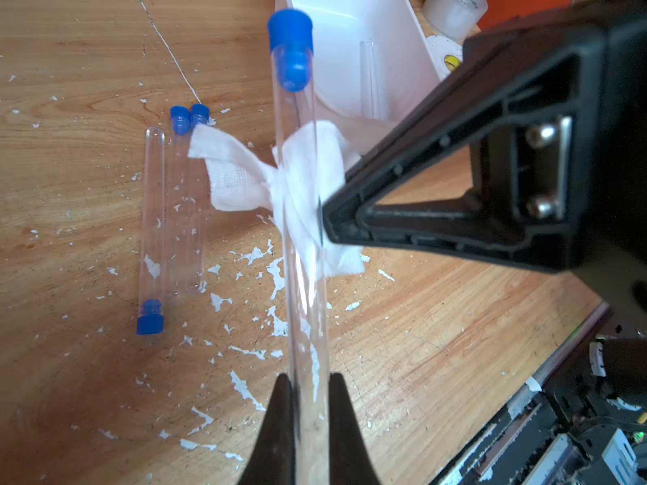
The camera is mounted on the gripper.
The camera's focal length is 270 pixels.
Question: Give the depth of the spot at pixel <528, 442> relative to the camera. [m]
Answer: Maybe 0.267 m.

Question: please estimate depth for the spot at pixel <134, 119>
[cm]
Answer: It's 23.4 cm away.

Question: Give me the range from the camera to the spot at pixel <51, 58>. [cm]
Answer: It's 22.5 cm away.

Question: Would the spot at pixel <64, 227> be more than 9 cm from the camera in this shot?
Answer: Yes

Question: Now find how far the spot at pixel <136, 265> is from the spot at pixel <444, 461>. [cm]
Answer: Looks like 28.5 cm.

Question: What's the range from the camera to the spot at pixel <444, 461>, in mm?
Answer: The camera is 231 mm from the spot at pixel <444, 461>.

